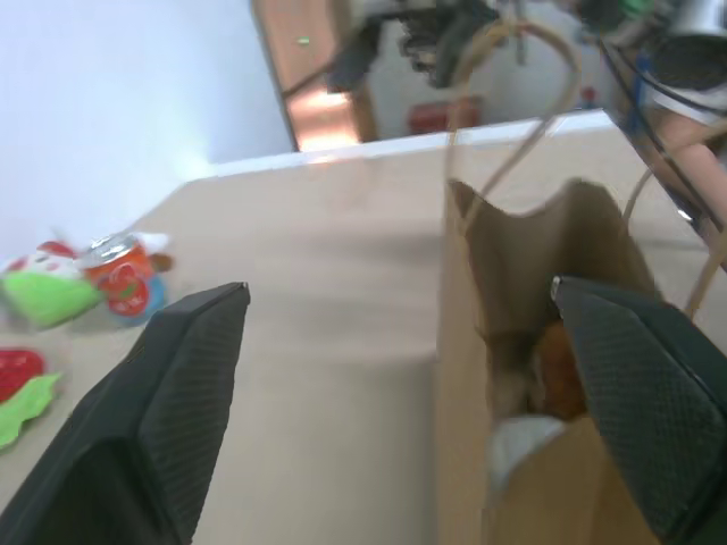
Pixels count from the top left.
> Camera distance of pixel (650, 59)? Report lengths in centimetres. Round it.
34 centimetres
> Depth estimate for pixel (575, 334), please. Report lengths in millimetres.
95 millimetres
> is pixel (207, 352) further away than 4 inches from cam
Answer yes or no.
No
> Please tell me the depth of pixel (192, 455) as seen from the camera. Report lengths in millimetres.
68 millimetres
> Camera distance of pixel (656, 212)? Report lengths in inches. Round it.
17 inches
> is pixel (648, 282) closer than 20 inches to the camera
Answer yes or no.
Yes
